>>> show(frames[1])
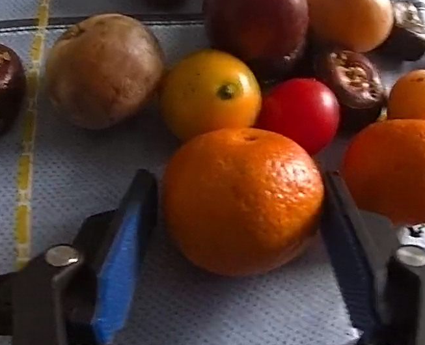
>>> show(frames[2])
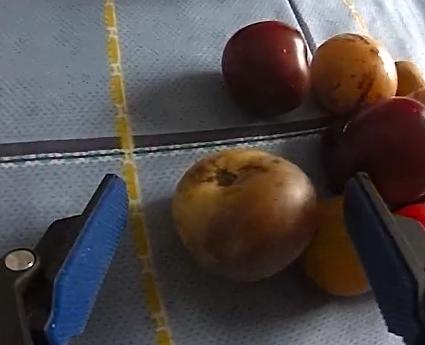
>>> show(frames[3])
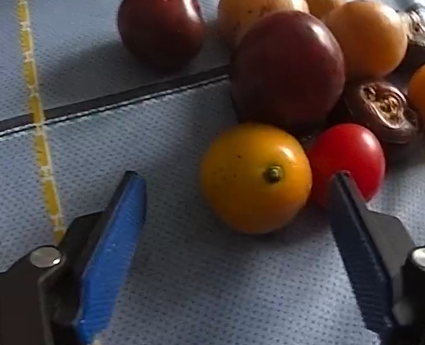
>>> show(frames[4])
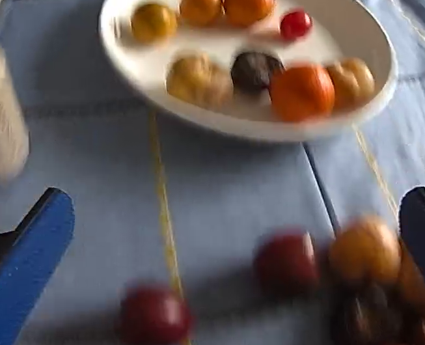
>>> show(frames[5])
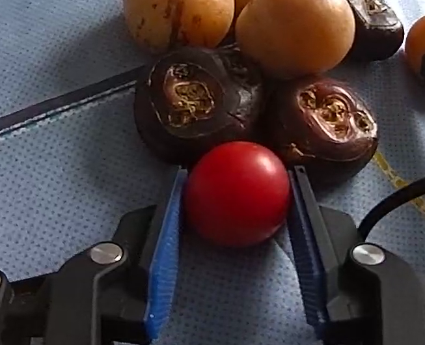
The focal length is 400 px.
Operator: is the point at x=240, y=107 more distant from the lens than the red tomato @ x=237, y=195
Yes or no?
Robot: yes
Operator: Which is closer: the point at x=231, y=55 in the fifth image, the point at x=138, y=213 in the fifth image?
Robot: the point at x=138, y=213 in the fifth image
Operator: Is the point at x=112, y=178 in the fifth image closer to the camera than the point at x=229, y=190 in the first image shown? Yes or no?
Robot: no
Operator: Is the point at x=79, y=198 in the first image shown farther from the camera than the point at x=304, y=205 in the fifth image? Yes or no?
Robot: yes
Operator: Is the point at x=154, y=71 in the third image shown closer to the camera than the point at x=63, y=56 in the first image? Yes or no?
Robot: no
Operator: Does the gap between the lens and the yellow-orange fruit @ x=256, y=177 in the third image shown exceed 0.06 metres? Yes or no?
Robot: yes
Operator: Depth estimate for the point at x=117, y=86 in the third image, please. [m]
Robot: 0.168 metres
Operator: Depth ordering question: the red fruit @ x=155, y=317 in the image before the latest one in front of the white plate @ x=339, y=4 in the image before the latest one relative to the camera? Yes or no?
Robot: yes
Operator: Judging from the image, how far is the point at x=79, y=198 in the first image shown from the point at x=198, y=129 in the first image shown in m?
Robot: 0.048 metres
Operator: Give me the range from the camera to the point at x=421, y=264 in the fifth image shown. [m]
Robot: 0.130 metres
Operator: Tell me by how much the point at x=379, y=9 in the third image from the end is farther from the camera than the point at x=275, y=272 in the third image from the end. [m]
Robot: 0.021 metres
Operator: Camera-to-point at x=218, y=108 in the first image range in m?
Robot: 0.128 metres
